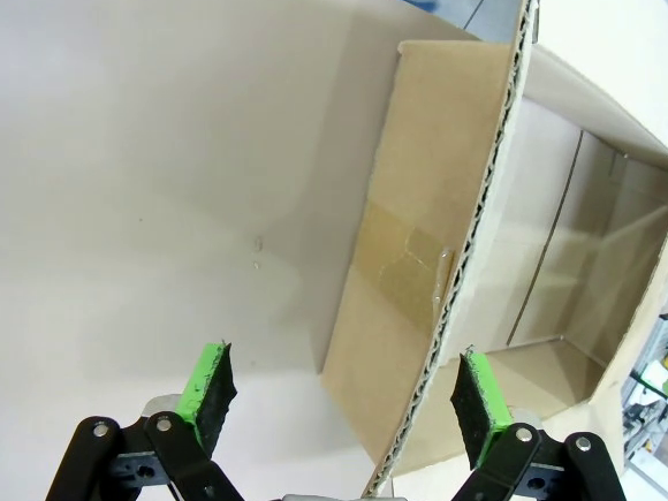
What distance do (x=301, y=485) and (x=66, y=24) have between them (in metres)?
0.43

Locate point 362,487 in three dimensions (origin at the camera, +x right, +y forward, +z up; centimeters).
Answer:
(3.4, 42.3, -27.0)

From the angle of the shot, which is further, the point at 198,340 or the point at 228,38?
the point at 198,340

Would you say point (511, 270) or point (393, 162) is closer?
point (393, 162)

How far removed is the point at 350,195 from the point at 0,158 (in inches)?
8.48

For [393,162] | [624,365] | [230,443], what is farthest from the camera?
[624,365]

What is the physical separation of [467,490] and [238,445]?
0.29 meters

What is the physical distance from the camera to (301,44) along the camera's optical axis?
0.22m

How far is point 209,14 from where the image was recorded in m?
0.19

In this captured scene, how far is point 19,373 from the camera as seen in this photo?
0.21 meters

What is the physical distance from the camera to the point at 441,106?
0.694 ft

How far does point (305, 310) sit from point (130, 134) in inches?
6.52

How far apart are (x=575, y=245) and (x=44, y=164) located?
481mm

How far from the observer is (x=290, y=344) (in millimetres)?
298

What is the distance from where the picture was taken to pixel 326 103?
24.0 cm

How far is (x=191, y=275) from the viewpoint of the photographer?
0.806 ft

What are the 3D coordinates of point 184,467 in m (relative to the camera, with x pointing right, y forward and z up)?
(-0.031, 0.075, -0.045)

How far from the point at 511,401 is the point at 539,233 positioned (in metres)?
0.16

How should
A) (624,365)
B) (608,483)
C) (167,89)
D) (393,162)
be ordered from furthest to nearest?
(624,365) > (393,162) > (167,89) > (608,483)

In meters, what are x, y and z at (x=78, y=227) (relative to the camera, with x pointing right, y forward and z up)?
(-0.143, 0.204, 0.013)

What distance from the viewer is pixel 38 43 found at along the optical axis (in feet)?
0.51

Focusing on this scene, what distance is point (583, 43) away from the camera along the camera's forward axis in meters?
0.17

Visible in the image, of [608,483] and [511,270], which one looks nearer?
[608,483]
